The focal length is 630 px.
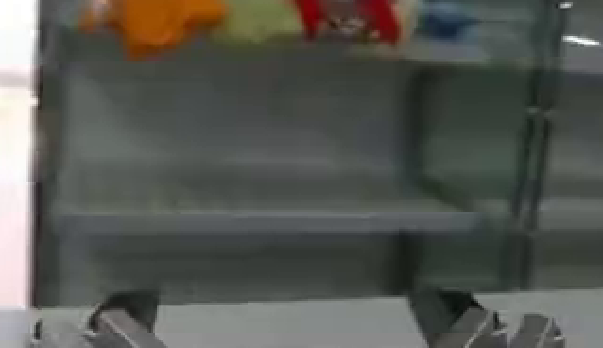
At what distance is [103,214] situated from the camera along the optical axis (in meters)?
1.117

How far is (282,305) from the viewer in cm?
66.7

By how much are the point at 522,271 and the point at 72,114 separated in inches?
41.35

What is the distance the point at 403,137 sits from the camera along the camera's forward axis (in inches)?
67.24

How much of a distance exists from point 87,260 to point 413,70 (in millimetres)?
955

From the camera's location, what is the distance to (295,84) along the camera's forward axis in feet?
5.186

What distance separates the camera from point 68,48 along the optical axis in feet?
4.492

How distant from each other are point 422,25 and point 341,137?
17.26 inches

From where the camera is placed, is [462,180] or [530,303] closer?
[530,303]

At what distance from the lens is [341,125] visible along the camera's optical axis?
5.410 feet

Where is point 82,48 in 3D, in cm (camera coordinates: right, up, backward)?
(-50.6, 29.0, -139.1)

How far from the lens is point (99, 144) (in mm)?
1448

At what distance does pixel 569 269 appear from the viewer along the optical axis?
6.462ft

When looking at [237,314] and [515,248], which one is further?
[515,248]

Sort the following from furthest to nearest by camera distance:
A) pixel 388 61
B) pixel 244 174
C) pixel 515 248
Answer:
1. pixel 388 61
2. pixel 244 174
3. pixel 515 248

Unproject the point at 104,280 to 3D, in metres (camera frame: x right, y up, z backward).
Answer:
(-0.481, -0.260, -1.500)

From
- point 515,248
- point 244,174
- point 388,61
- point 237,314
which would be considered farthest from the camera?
point 388,61

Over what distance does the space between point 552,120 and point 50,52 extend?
144.2 cm

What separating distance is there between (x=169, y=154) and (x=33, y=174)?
544 millimetres

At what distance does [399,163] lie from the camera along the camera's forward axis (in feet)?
5.641

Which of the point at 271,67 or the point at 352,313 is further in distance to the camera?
the point at 271,67

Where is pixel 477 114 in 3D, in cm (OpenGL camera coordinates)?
(46.5, 16.0, -170.0)

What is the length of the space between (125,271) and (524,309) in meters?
1.038
